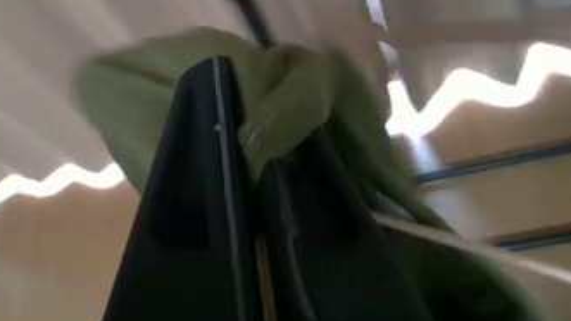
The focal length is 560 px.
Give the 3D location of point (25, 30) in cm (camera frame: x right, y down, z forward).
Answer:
(-45.6, -22.8, 91.5)

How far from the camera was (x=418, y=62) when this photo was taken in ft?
3.757

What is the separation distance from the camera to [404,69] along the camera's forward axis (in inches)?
45.58

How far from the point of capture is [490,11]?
101.8 centimetres

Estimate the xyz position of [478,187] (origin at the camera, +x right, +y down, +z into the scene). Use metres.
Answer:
(0.373, 0.048, 1.192)

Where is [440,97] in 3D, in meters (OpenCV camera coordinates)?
(0.332, -0.142, 1.289)

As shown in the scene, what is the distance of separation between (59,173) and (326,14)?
32.84 inches

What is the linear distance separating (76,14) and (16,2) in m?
0.101

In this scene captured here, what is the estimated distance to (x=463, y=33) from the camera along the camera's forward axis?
42.72 inches

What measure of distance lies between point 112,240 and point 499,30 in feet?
3.254

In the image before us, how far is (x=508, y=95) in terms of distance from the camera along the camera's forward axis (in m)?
1.248

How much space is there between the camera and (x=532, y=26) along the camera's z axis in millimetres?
1060

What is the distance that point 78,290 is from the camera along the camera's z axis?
1.392 m

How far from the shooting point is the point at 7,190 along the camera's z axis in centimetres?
147.0

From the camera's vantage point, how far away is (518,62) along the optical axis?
116.8 centimetres

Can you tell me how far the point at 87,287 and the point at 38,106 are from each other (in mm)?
506
